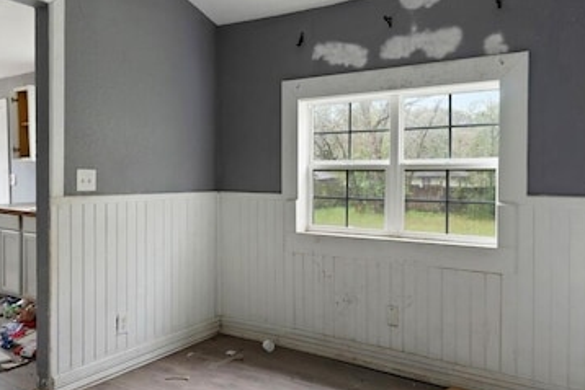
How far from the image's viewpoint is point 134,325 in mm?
3335

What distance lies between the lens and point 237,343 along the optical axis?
12.6 ft

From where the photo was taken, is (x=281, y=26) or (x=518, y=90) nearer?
(x=518, y=90)

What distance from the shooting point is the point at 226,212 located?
4.05 meters

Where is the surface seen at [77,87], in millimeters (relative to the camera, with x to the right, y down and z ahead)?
(-1261, -632, 2915)

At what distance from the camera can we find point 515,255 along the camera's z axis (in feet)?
9.56

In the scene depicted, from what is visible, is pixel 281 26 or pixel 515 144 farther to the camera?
pixel 281 26

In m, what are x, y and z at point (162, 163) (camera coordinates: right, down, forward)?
(-0.92, -0.22, 3.55)

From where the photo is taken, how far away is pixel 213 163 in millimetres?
4061

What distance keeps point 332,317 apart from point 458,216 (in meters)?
1.10

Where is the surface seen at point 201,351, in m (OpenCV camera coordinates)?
(-0.66, 1.12, 3.64)

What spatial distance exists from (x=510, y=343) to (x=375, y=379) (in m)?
0.83

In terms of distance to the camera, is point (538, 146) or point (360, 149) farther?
point (360, 149)

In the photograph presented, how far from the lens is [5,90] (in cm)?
584

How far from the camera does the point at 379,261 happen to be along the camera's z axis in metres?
3.37

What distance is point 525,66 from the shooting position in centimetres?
286

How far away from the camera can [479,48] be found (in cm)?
299

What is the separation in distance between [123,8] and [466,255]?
2625mm

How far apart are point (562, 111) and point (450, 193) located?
776 mm

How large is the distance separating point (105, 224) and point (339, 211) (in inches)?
62.6

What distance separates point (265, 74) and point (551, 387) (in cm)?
271
